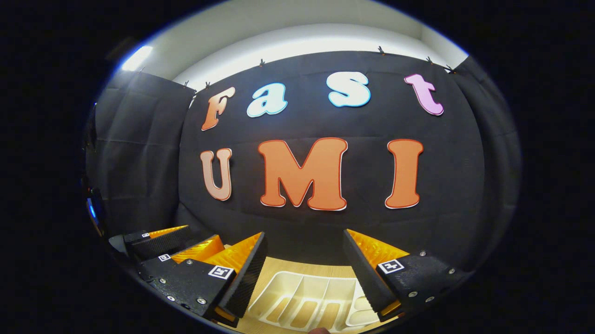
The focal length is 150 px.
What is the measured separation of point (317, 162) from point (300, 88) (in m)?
0.383

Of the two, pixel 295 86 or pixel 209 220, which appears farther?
pixel 209 220

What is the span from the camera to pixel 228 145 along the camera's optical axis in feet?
2.227

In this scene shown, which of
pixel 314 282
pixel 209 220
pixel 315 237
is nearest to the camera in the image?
pixel 314 282

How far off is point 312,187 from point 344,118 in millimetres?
312

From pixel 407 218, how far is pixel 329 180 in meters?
0.357

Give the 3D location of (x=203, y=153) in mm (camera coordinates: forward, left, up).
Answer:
(748, 565, 116)

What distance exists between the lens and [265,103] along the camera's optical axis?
0.625 meters

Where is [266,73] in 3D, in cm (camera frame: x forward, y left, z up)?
(62.8, 17.7, 60.4)

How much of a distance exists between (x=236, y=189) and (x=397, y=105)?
816mm

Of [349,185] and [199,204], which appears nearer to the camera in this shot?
[349,185]

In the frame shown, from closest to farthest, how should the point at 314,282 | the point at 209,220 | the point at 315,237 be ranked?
the point at 314,282 < the point at 315,237 < the point at 209,220

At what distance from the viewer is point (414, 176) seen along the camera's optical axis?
1.359ft

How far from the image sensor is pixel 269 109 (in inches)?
23.98

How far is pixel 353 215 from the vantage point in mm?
498

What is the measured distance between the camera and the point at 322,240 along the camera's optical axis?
0.550m

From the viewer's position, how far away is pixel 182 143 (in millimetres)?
859

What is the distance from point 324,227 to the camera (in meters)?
0.539

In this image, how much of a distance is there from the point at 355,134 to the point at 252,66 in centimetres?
78.4

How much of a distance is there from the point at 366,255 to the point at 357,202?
436 millimetres

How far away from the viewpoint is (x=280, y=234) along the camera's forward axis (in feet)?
2.007

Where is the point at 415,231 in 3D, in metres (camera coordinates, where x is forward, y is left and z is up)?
(0.412, -0.471, -0.277)
